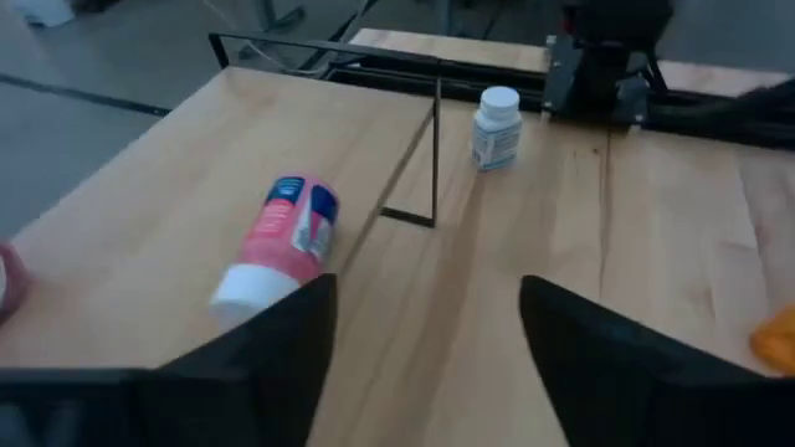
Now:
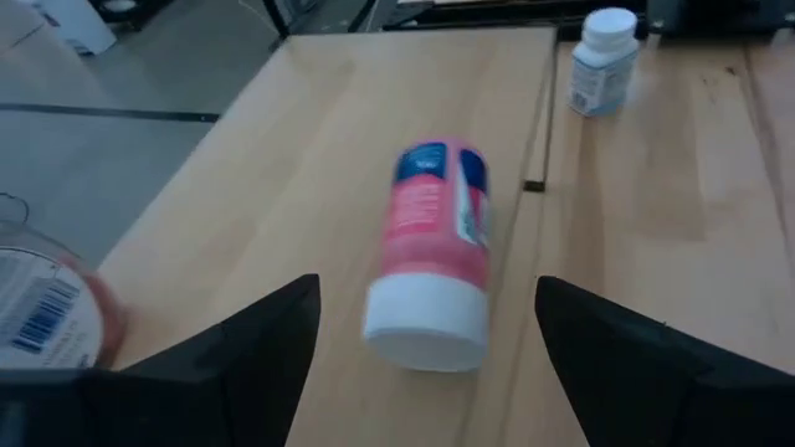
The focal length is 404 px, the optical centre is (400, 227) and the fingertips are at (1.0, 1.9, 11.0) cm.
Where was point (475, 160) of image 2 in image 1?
[325, 194]
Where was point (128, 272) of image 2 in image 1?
[38, 248]
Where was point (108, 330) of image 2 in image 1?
[9, 294]
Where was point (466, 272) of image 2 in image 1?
[291, 270]
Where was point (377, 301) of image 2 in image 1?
[225, 281]
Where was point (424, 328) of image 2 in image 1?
[239, 300]
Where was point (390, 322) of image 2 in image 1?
[226, 295]
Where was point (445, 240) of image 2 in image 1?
[281, 245]
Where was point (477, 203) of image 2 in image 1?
[316, 224]
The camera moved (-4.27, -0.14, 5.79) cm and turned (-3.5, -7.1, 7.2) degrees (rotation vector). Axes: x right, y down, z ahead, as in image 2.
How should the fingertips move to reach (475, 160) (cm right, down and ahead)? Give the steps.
Match in image 1: (325, 194)
Lens distortion: small
Without the rotation = (325, 194) rotated by (3.5, 7.1, -7.2) degrees = (370, 176)
Parallax in x = 370 - 475 = -105 px
Pixels from centre = 370 - 400 = -30 px
Depth = (focal length * move right - pixels from centre * move ahead) / parallax = (404 * (-4.27) - (-30) * 5.79) / (-105) = (-1725.08 - (-173.7)) / (-105) = -1551.38 / (-105) = 14.8 cm
Right of the camera = (x - centre x) * depth / focal length = (475 - 400) * 14.8 / 404 = 2.7 cm
Down from the camera = (y - centre y) * depth / focal length = (160 - 227) * 14.8 / 404 = -2.5 cm
Offset = (right, down, depth) - fingertips = (2.7, -2.5, 14.8) - (1.0, 1.9, 11.0) = (1.7, -4.4, 3.8) cm
Between the fingers? no
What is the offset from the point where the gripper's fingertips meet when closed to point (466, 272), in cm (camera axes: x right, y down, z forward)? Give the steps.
Match in image 1: (291, 270)
Lens distortion: small
Without the rotation = (291, 270) rotated by (3.5, 7.1, -7.2) degrees = (348, 254)
Parallax in x = 348 - 466 = -118 px
Pixels from centre = 348 - 400 = -52 px
Depth = (focal length * move right - pixels from centre * move ahead) / parallax = (404 * (-4.27) - (-52) * 5.79) / (-118) = (-1725.08 - (-301.08)) / (-118) = -1424 / (-118) = 12.1 cm
Right of the camera = (x - centre x) * depth / focal length = (466 - 400) * 12.1 / 404 = 2.0 cm
Down from the camera = (y - centre y) * depth / focal length = (272 - 227) * 12.1 / 404 = 1.3 cm
Offset = (right, down, depth) - fingertips = (2.0, 1.3, 12.1) - (1.0, 1.9, 11.0) = (1.0, -0.6, 1.1) cm
Between the fingers? maybe
